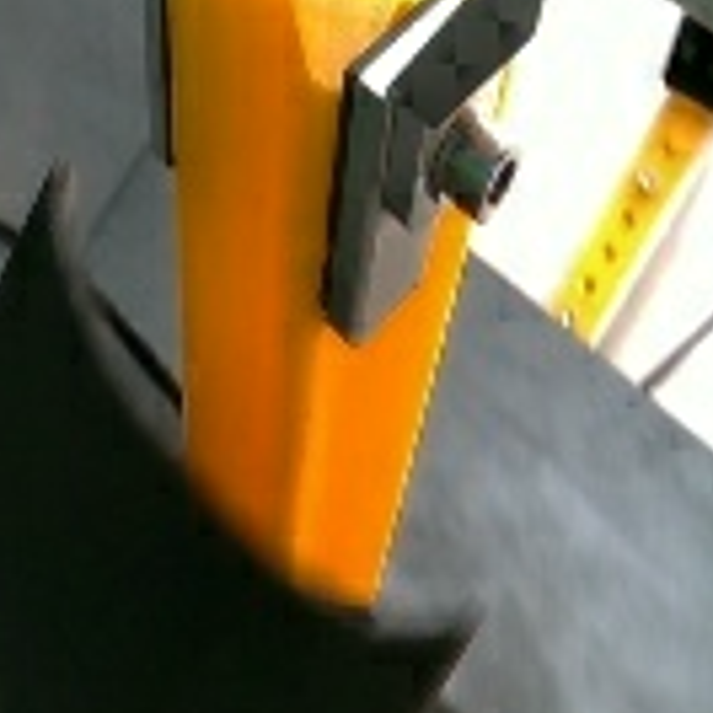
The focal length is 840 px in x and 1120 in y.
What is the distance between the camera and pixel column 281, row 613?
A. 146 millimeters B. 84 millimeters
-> A
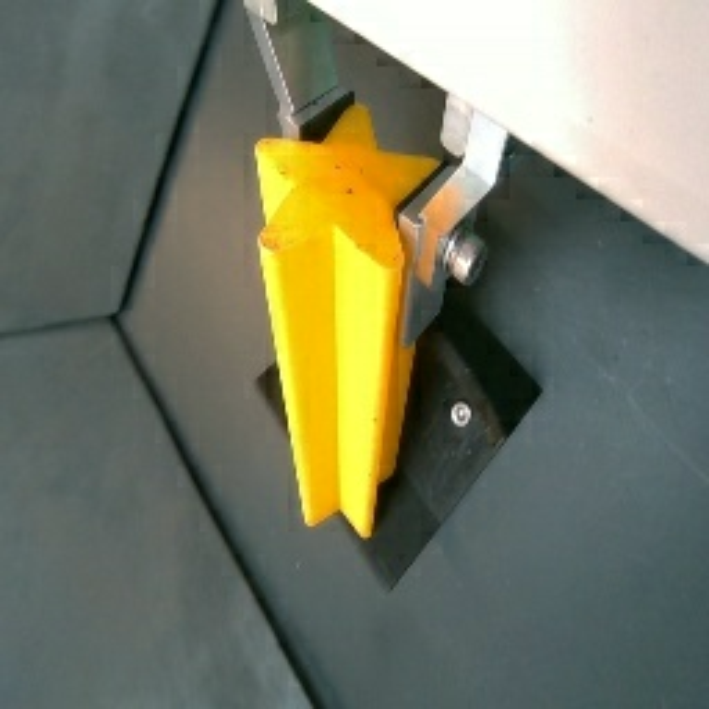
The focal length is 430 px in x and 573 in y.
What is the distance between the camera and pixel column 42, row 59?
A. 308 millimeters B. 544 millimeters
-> A
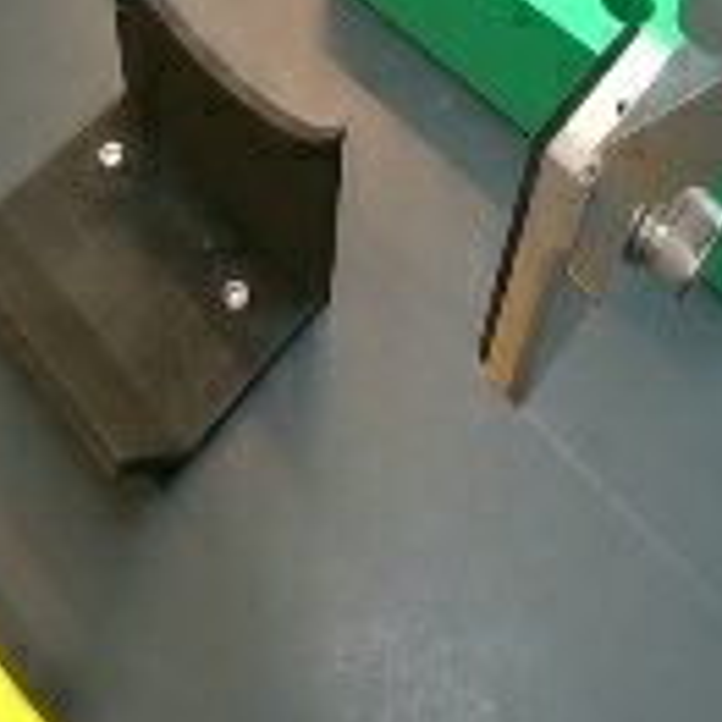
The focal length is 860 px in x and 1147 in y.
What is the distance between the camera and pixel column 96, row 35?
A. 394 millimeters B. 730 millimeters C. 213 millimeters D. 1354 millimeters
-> A
